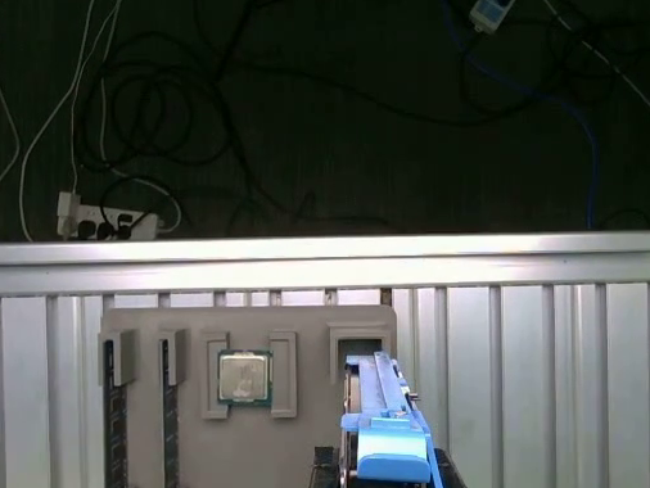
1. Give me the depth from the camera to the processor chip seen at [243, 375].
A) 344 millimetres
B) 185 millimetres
A
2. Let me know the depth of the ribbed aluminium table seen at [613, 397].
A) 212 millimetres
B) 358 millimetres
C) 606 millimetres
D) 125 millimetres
B
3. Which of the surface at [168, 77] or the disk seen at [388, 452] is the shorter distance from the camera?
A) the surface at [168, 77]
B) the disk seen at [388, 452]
B
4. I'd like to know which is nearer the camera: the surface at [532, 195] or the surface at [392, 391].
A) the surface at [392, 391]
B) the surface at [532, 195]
A
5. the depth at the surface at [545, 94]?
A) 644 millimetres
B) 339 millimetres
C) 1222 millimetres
C
